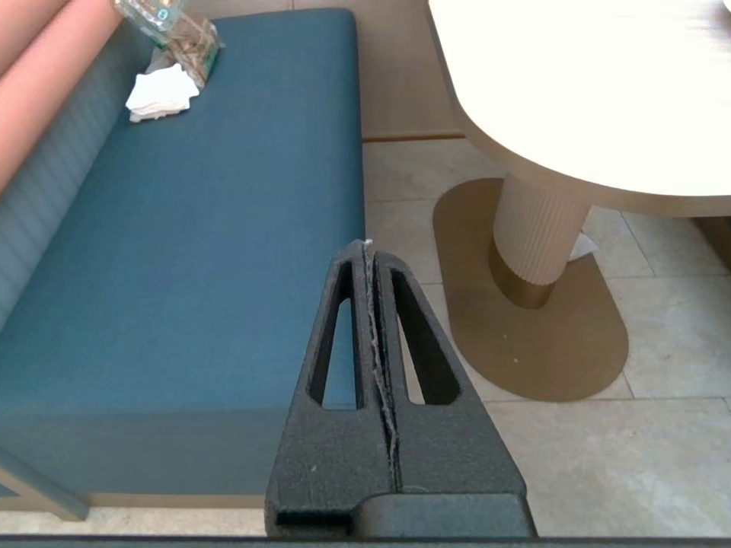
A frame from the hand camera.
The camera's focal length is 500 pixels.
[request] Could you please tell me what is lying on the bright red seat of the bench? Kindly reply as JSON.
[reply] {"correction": "The seat is blue, not bright red", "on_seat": ["crumpled white paper or tissue", "clear plastic package with brownish contents"]}
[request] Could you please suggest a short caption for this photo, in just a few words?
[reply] Gripper above a dining booth
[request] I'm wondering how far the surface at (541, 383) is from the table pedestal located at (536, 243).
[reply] 30.0 centimetres.
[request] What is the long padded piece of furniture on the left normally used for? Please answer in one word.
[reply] Sitting
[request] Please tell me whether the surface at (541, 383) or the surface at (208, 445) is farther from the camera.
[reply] The surface at (541, 383).
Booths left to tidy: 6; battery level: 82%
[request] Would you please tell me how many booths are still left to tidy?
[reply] 6 booths
